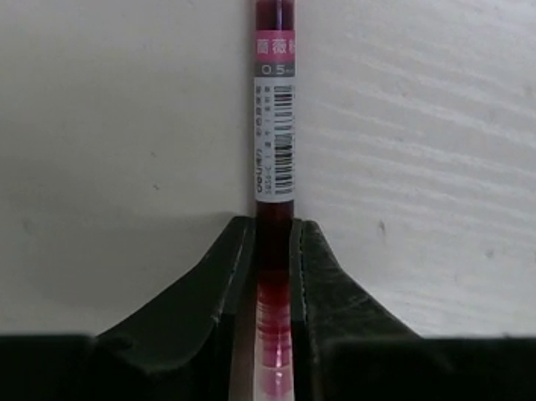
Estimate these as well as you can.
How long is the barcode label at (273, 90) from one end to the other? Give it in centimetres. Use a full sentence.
Measured end to end, the barcode label at (273, 90) is approximately 3.0 cm.
